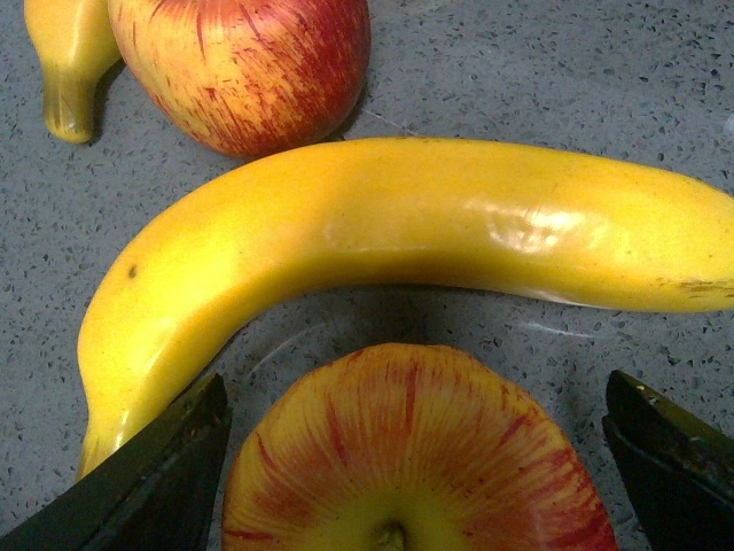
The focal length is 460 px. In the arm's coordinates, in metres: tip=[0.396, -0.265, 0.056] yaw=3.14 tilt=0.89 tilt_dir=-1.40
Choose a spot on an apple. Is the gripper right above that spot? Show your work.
Apple: at (413, 460)
Where the gripper would land: (413, 365)
Gap right in the image ≈ 0.002 m
Gap up in the image ≈ -0.019 m
Image right, in the arm's axes = (cos(yaw), sin(yaw)) = (cos(3.14), sin(3.14)) = (-1.000, 0.002)
Image up, in the arm's axes = (-sin(yaw), cos(yaw)) = (-0.002, -1.000)
Move = gap right * image right + gap up * image up = 0.002 * (-1.000, 0.002) + (-0.019) * (-0.002, -1.000) = (-0.002, 0.019) m
New position = tip + move = (0.396, -0.265) + (-0.002, 0.019) = (0.394, -0.246) m
Length of the move = sqrt((-0.002)^2 + 0.019^2) = 0.019 m
Lined up (within 0.02 m)? 0.019 < 0.02, so yes
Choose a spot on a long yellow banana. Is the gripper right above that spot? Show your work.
Long yellow banana: at (401, 230)
Where the gripper would land: (413, 365)
Gap right in the image ≈ -0.002 m
Gap up in the image ≈ 0.032 m
Image right, in the arm's axes = (cos(yaw), sin(yaw)) = (cos(3.14), sin(3.14)) = (-1.000, 0.002)
Image up, in the arm's axes = (-sin(yaw), cos(yaw)) = (-0.002, -1.000)
Move = gap right * image right + gap up * image up = -0.002 * (-1.000, 0.002) + 0.032 * (-0.002, -1.000) = (0.002, -0.032) m
New position = tip + move = (0.396, -0.265) + (0.002, -0.032) = (0.398, -0.297) m
Length of the move = sqrt(0.002^2 + (-0.032)^2) = 0.032 m
Lined up (within 0.02 m)? 0.032 >= 0.02, so no
